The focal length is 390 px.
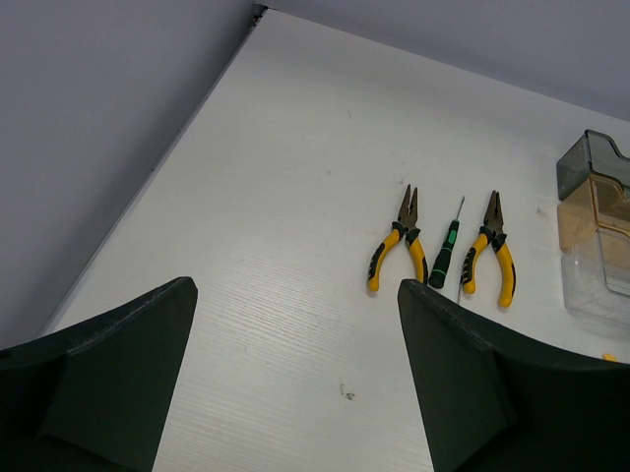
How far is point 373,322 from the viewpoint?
403 mm

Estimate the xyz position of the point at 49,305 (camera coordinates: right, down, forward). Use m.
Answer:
(-0.277, 0.067, 0.404)

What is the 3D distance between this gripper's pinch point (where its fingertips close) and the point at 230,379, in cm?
24.8

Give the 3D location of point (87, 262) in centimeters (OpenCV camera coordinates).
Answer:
(-25.6, 2.3, 43.7)

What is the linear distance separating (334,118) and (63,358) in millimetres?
520

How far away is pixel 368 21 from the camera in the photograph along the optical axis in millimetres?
653

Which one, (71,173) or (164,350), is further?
(71,173)

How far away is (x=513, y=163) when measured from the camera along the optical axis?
54.3 centimetres

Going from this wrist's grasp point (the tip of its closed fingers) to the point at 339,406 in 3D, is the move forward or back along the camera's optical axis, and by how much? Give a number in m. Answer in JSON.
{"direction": "forward", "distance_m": 0.210}

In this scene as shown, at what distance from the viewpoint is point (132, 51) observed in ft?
1.345

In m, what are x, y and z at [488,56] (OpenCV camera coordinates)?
(0.299, -0.313, 0.639)

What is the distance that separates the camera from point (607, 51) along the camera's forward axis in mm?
581

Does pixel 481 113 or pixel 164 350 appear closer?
pixel 164 350

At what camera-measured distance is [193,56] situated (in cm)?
53.7

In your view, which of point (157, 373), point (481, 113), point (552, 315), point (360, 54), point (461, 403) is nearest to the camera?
point (461, 403)

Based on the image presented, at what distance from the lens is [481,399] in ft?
0.258

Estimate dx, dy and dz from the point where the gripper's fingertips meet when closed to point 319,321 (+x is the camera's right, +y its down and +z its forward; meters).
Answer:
(0.014, 0.064, 0.248)

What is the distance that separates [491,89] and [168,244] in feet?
1.817

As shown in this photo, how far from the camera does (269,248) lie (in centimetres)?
43.1

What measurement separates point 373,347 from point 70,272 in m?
0.338

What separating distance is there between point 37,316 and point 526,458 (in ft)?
1.502

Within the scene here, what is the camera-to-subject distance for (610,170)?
1.602ft

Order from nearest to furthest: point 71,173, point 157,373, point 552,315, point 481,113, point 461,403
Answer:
point 461,403 → point 157,373 → point 71,173 → point 552,315 → point 481,113

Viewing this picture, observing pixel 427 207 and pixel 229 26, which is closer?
pixel 427 207

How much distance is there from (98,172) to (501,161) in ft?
1.706

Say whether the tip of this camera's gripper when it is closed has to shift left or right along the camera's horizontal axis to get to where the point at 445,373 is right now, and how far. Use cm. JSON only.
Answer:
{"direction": "right", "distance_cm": 4.0}

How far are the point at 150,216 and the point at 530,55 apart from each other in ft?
2.076
